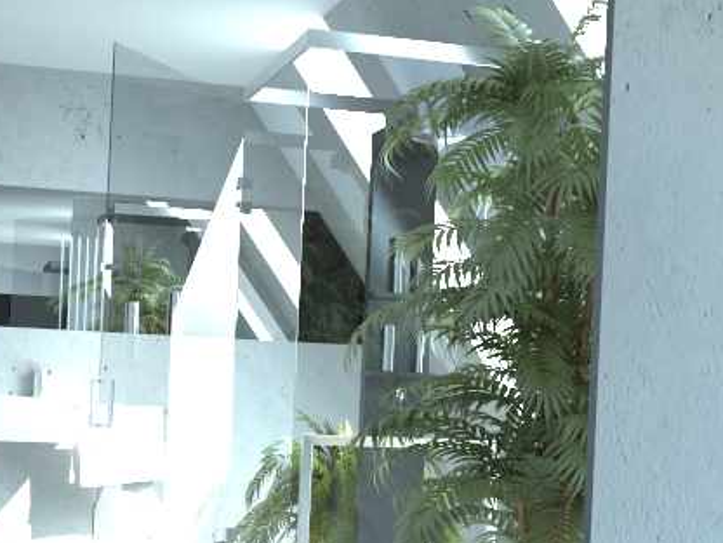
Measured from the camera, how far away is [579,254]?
2.62 m

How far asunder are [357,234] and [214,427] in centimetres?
39

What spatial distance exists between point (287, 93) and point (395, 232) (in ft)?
0.93

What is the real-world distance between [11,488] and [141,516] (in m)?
0.20

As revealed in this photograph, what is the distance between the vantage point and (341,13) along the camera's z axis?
2530 mm

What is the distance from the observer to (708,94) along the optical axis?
268 cm

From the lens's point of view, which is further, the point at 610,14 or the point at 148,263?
the point at 610,14

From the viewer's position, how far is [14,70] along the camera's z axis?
2.38 m

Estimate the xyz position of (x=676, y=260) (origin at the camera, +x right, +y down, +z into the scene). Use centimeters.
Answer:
(54, -2, 265)

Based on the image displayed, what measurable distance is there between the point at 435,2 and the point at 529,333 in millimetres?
567

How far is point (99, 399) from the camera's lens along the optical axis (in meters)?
2.39

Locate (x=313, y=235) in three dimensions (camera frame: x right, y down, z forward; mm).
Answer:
(-77, -56, 2494)

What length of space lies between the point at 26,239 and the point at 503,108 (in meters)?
0.81

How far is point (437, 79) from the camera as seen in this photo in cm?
257

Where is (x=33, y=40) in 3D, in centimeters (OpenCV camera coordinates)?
(-50, -35, 239)

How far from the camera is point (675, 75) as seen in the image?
2666 millimetres

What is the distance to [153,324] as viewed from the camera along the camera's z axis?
95.1 inches

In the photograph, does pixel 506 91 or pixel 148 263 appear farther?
pixel 506 91

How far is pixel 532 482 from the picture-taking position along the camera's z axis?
8.43 feet

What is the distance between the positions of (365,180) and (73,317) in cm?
52
